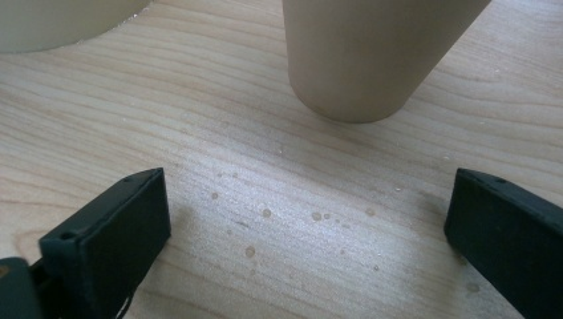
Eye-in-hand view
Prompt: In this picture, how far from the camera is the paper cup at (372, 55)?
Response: ~0.078 meters.

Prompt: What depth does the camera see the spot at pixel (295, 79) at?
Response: ~0.112 meters.

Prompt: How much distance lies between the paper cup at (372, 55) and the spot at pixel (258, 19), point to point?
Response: ~0.083 meters.

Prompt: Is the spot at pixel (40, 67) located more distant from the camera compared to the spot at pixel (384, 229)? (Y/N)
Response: Y.

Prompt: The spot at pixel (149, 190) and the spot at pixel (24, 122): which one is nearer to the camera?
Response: The spot at pixel (149, 190).

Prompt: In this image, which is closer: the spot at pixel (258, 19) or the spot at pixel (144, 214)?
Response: The spot at pixel (144, 214).

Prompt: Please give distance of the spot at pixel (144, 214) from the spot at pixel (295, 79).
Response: ~0.073 meters.

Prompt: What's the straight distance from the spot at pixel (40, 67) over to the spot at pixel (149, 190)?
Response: ~0.105 meters.

